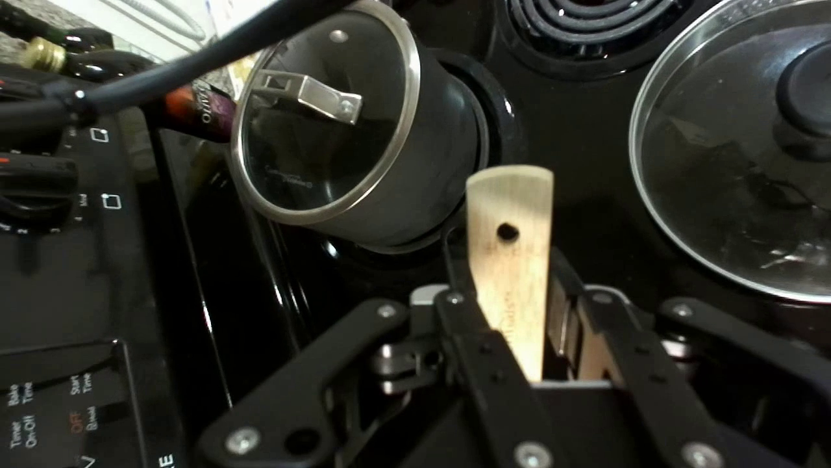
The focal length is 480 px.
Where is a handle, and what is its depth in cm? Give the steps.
Pixel: (287, 85)
Endpoints: (256, 76), (359, 110)
Apparent size = √((359 - 256)² + (110 - 76)²) = 108 px
Real size ≈ 7.7 cm
Distance from the camera = focal length · real size / apparent size = 480 · 7.7 / 108 = 34.2 cm
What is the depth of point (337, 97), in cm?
31.9
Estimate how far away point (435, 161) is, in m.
0.345
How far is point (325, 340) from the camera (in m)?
0.110
